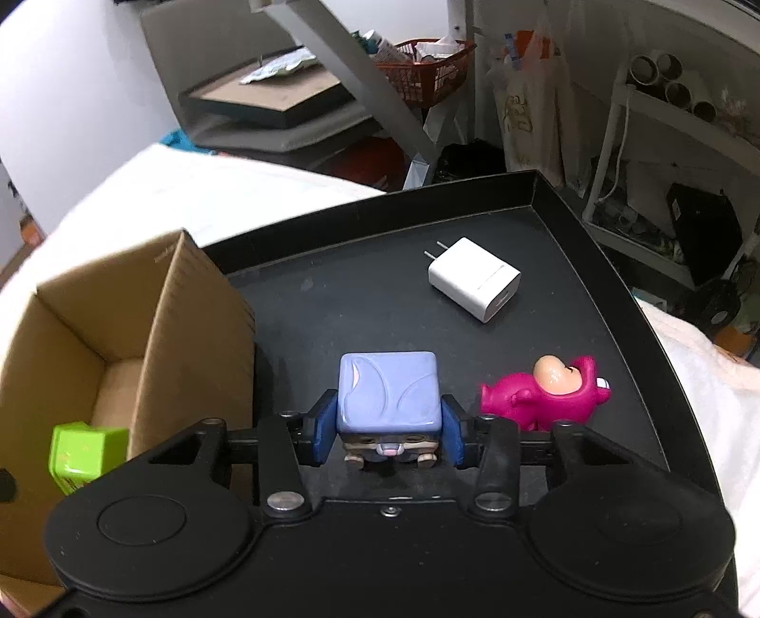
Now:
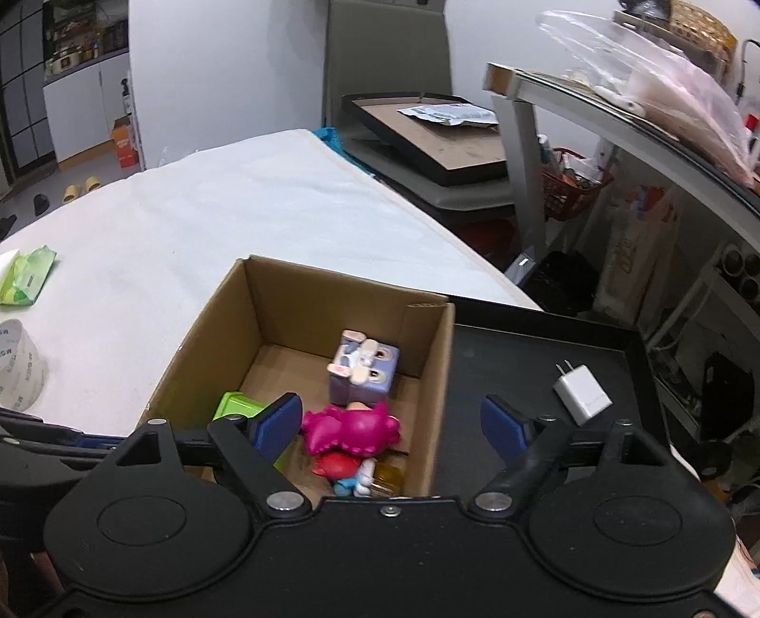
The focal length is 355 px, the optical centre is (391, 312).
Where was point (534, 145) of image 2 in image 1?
[349, 41]
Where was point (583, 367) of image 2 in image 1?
[463, 240]
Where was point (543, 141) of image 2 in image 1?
[365, 35]
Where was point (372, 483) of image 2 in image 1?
hidden
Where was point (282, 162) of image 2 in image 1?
[132, 184]
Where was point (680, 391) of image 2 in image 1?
[649, 240]
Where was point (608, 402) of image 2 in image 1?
[514, 273]
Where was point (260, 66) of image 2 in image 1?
[120, 107]
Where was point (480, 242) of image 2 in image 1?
[365, 169]
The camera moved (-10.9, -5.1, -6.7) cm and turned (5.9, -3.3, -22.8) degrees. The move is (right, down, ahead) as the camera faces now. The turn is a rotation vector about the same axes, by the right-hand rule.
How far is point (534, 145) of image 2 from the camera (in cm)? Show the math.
In image 1: (349, 41)
Lens distortion: too large to triangulate
Estimated depth ≈ 42.2 cm
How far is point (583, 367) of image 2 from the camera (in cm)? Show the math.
In image 1: (463, 240)
Lens distortion: too large to triangulate
Estimated depth ≈ 29.2 cm
